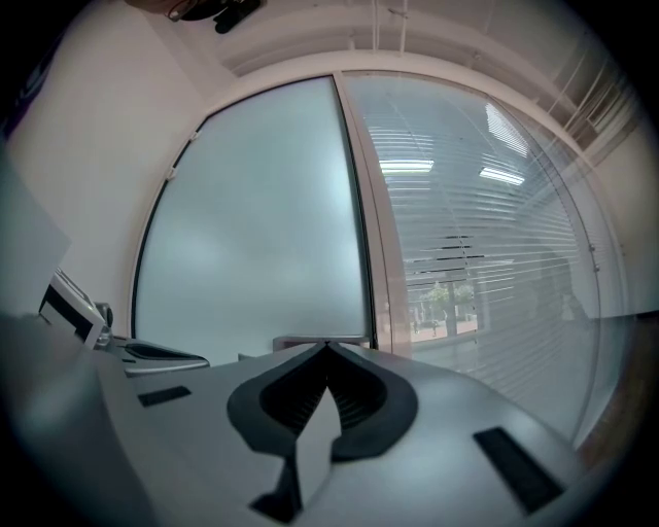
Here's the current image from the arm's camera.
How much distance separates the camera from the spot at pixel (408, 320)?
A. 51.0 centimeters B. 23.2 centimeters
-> B
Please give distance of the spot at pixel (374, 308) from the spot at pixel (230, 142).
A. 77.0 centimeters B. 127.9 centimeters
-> A
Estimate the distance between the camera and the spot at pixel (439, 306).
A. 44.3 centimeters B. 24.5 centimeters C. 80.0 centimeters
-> B
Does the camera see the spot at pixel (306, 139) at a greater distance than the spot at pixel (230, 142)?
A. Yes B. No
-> B
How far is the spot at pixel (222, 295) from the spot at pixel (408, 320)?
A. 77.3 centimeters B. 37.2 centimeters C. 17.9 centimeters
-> B
